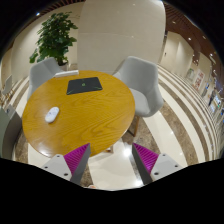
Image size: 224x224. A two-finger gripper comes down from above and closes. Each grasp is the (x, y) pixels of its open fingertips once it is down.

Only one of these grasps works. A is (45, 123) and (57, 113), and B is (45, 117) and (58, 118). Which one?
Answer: B

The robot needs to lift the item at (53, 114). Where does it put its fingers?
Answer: [[44, 120], [55, 122]]

